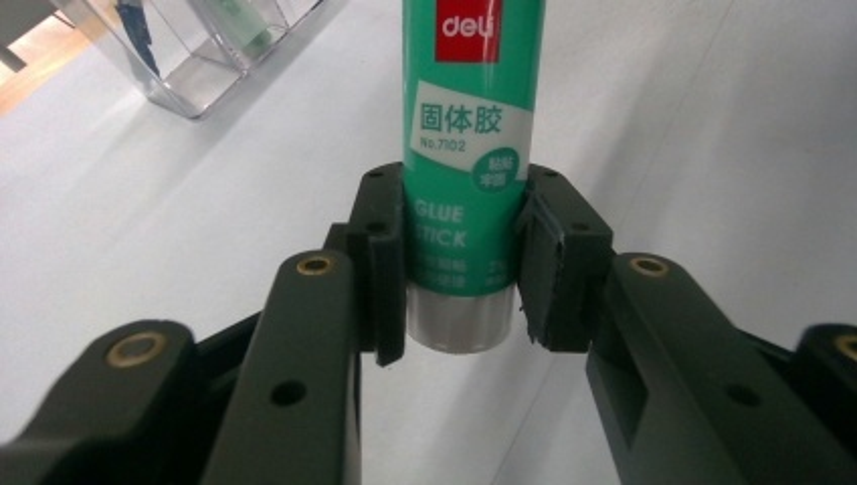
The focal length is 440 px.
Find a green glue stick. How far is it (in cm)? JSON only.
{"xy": [471, 37], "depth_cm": 8.2}
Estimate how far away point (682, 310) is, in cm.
6.8
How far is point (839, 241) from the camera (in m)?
0.147
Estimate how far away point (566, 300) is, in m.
0.086
